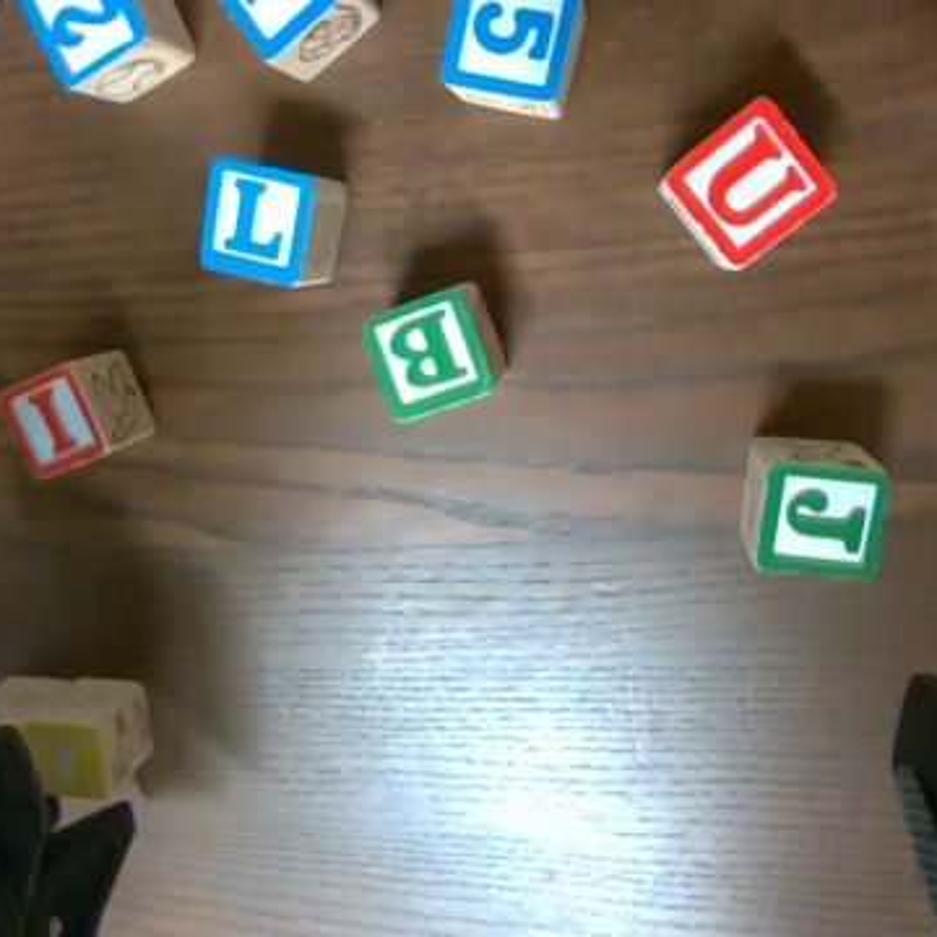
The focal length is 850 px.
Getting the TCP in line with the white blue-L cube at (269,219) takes 5 centimeters left and 4 centimeters up.
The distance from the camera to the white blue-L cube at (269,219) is 23 centimeters.
